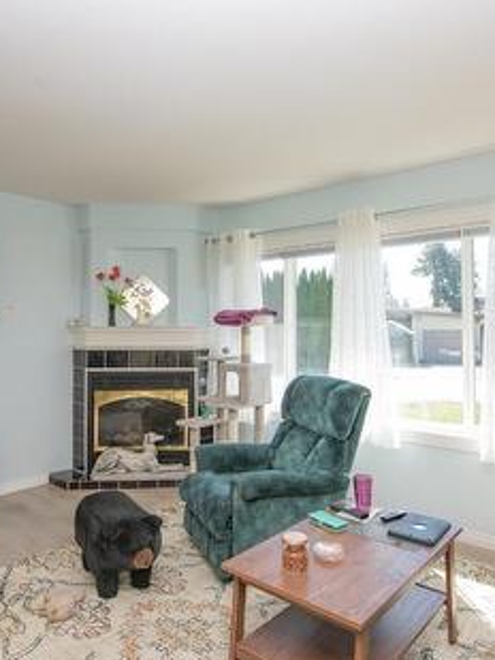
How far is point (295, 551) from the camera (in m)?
1.840
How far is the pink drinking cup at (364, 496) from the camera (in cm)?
231.2
